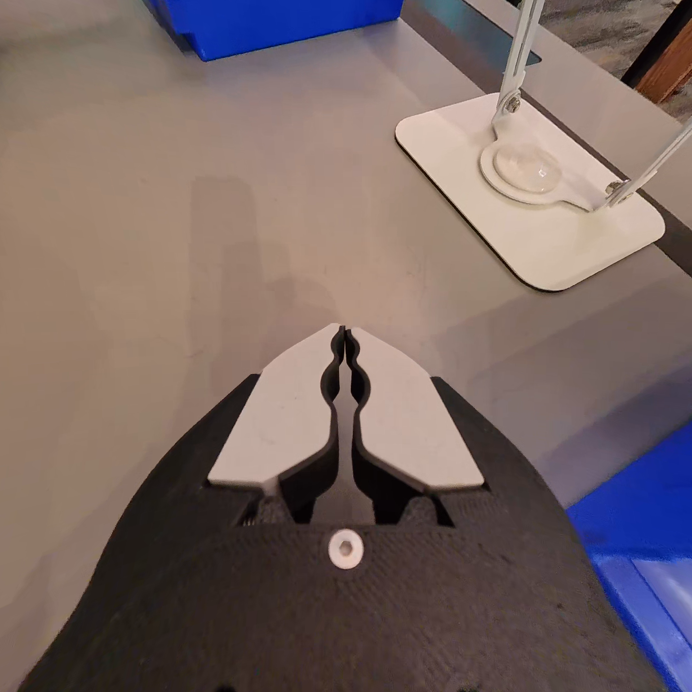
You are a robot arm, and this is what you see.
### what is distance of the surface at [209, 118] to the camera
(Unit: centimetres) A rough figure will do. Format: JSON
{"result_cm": 28}

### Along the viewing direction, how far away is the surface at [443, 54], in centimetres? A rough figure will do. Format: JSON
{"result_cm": 35}

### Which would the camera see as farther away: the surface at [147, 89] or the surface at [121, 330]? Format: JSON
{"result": "surface at [147, 89]"}

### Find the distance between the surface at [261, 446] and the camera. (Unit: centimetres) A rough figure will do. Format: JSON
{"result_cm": 7}

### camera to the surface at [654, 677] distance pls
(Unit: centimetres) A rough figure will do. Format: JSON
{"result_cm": 4}

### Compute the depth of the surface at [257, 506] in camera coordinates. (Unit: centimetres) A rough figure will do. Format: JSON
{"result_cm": 6}

